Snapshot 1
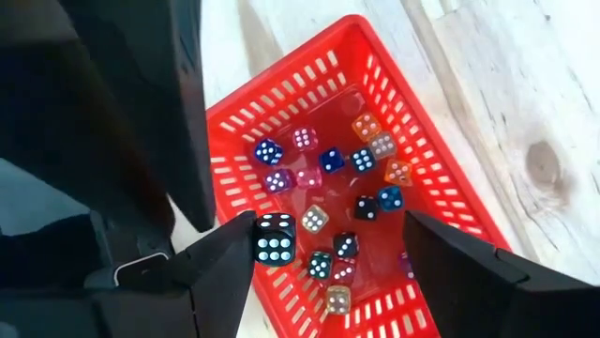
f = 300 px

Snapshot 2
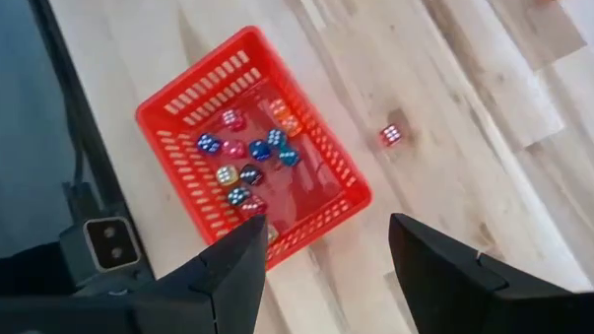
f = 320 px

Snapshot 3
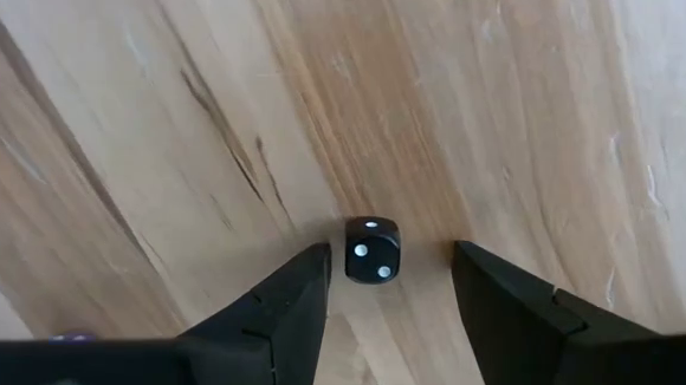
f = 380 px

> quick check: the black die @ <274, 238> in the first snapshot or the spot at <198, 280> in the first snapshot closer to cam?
the spot at <198, 280> in the first snapshot
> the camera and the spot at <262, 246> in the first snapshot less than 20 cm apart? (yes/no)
yes
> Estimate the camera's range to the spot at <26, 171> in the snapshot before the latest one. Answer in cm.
32.5 cm
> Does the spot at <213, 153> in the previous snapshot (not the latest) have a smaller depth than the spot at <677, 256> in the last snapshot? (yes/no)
no
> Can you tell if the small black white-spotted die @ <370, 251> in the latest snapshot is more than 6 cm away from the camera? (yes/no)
yes
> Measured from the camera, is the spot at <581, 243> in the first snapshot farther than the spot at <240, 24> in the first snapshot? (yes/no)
no
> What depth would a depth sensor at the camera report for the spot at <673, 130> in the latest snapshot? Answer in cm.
9.9 cm
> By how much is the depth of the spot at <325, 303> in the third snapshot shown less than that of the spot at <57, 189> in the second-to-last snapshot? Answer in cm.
21.9 cm
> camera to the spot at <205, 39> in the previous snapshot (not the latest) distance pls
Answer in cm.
30.2 cm
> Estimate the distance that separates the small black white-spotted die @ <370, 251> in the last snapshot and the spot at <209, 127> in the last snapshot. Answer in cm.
5.2 cm
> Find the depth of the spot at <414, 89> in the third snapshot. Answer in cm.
9.7 cm
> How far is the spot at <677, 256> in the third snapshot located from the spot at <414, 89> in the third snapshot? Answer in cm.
9.5 cm
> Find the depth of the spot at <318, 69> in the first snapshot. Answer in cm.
16.8 cm
